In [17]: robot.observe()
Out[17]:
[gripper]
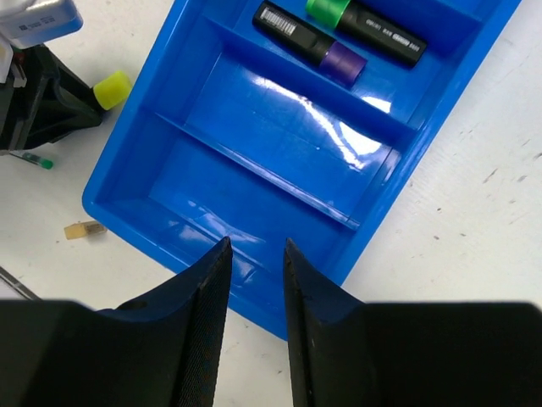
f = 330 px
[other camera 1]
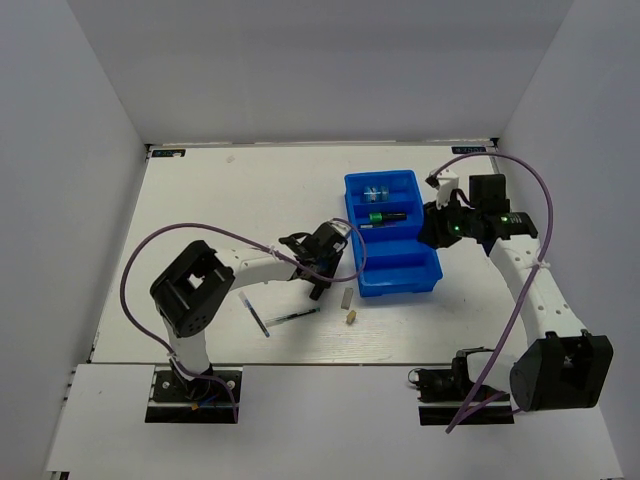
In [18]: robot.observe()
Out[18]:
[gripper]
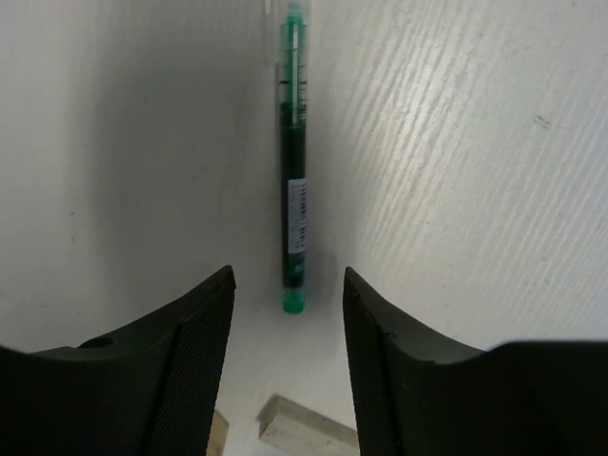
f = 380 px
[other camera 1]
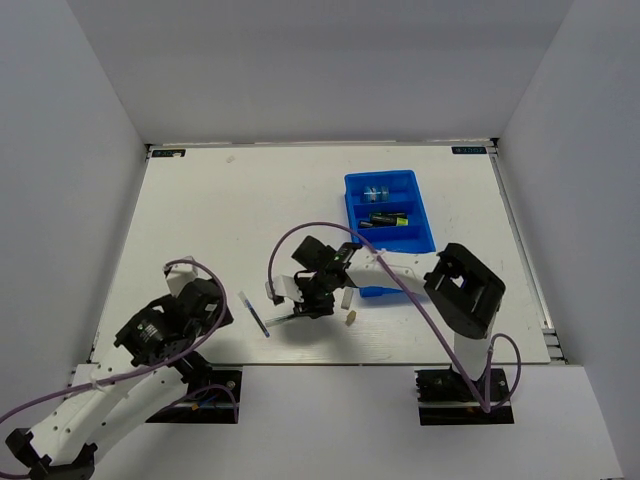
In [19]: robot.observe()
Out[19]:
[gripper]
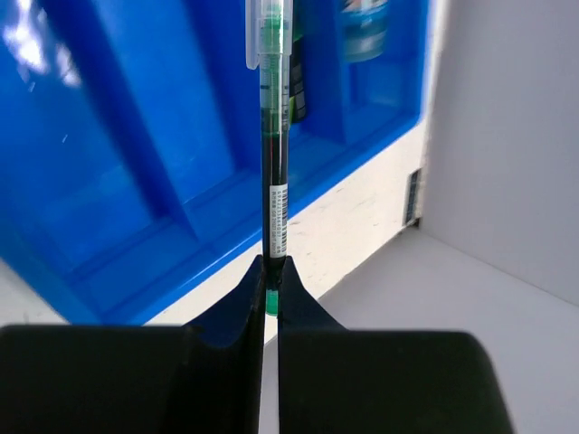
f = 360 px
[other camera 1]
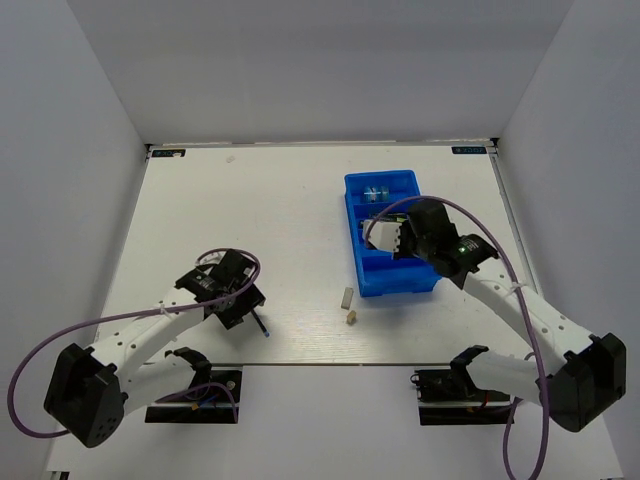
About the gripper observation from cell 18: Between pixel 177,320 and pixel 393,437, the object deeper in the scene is pixel 177,320.
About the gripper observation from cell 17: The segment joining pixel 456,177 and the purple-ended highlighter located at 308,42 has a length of 172mm.
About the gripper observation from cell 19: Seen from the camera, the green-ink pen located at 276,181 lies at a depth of 125mm.
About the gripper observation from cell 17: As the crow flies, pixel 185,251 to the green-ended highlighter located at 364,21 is 237mm.
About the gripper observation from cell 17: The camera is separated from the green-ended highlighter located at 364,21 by 270mm.
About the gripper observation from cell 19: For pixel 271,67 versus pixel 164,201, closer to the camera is pixel 271,67.
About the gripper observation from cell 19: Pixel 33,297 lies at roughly 256mm from the camera.
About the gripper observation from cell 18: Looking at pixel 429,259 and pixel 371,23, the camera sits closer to pixel 371,23.
